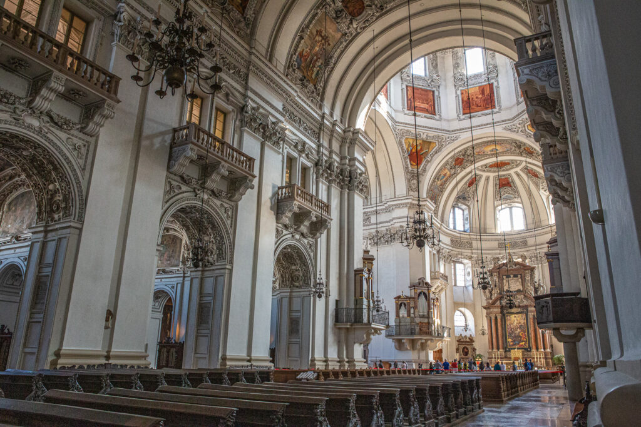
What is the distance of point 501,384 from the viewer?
11.8 meters

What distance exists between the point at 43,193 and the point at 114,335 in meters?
3.04

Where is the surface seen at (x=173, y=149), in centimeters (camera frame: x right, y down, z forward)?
(-336, -146, 1025)

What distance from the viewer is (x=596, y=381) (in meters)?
2.74

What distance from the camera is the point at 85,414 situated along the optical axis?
2377 mm

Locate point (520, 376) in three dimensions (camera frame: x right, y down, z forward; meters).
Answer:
(7.01, 5.72, 15.70)

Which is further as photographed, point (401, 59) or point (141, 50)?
point (401, 59)

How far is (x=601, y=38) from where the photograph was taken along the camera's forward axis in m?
1.33

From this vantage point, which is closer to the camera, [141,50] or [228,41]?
[141,50]

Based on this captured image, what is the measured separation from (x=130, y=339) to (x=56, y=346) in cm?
139

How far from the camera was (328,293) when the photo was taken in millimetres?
15430

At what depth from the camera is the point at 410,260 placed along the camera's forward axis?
24.1 metres

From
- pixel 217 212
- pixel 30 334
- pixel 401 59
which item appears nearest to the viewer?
pixel 30 334

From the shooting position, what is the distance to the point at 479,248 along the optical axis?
31.2 meters

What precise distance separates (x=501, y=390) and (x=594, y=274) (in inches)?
307

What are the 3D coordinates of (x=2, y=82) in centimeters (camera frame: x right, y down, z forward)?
(-525, -217, 739)

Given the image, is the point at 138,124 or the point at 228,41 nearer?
the point at 138,124

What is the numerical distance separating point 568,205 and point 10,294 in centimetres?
1506

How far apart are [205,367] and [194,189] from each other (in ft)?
14.3

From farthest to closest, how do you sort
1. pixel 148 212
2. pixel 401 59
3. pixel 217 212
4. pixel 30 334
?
pixel 401 59
pixel 217 212
pixel 148 212
pixel 30 334

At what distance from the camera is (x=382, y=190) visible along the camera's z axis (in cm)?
2539

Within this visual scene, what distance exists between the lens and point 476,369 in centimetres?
2480

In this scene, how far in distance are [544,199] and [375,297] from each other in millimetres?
14592
